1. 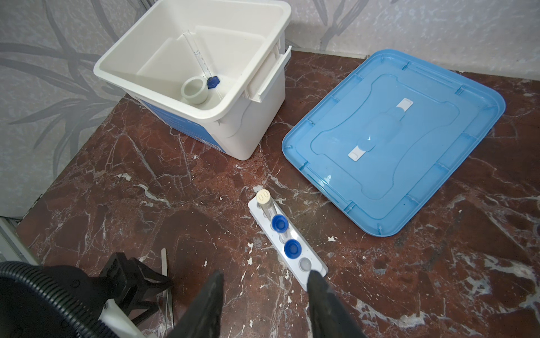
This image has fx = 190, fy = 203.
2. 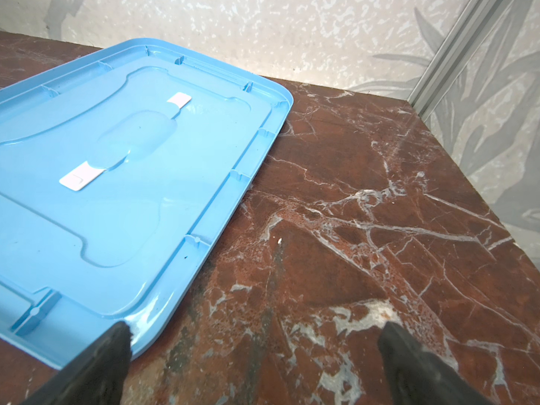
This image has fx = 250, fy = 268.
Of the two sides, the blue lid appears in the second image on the left.
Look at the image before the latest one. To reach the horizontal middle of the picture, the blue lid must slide left.
